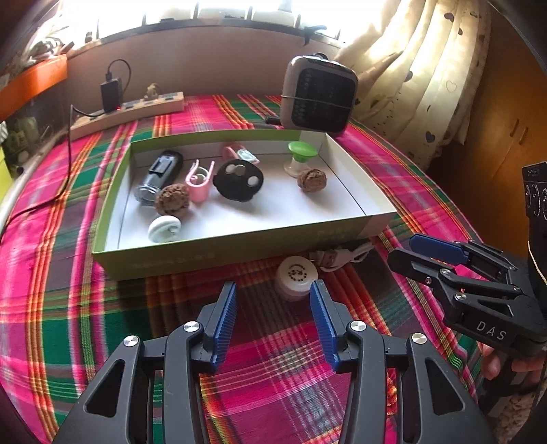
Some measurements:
What's the distance to pixel (264,287) from the camera position? -> About 0.142 meters.
Next, the distance between pixel (264,287) and pixel (315,142). -> That's roughly 0.201 meters.
Give the depth of pixel (182,290) relative to the camera. -> I'd estimate 0.129 meters.
Estimate, in the real 3D scene, the distance from pixel (275,309) to pixel (132,209). -> It comes to 0.150 meters.
what's the real distance pixel (223,119) to pixel (182,290) -> About 0.300 meters.
At what distance from the camera does pixel (407,132) appear? -> 0.615 meters from the camera.
quick check: pixel (275,309) or pixel (315,142) closer to cam? -> The closer one is pixel (275,309).
